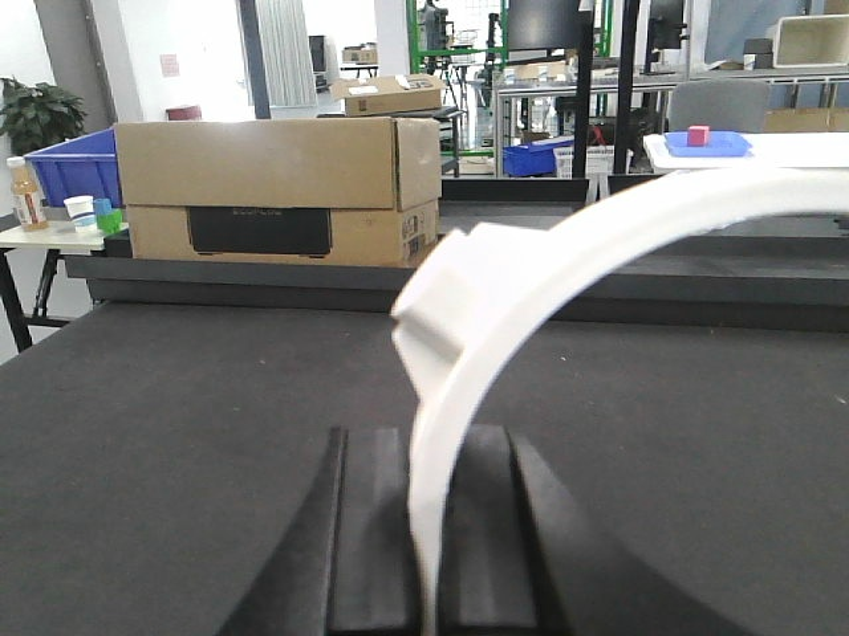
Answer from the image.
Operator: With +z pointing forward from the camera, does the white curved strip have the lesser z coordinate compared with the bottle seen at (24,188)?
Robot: Yes.
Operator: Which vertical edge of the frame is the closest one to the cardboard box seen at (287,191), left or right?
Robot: Left.
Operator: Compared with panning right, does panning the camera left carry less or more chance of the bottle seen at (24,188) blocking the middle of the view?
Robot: More.
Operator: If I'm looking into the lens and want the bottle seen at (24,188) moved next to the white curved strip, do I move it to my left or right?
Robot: Left.
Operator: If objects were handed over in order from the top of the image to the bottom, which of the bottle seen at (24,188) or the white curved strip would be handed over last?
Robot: The white curved strip.
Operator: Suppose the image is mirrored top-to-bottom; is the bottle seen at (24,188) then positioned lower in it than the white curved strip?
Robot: Yes.
